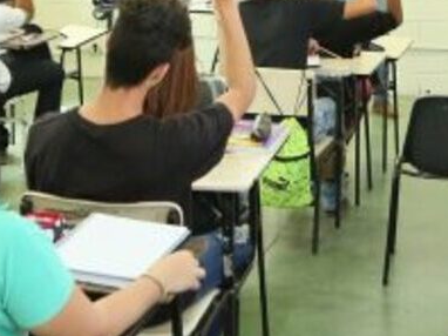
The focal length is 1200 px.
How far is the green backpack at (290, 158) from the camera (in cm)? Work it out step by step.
Edges: (288, 118), (292, 209)
True span ~ 36.1 cm
Apparent span = sqrt((292 - 288)**2 + (209 - 118)**2) = 91 px
Depth = focal length * true span / apparent span = 1200 * 36.1 / 91 = 476.0 cm
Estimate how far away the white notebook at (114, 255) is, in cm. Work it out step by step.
Edges: (56, 251), (189, 231)
True span ~ 26.4 cm
Apparent span = sqrt((189 - 56)**2 + (251 - 231)**2) = 134 px
Depth = focal length * true span / apparent span = 1200 * 26.4 / 134 = 236.4 cm
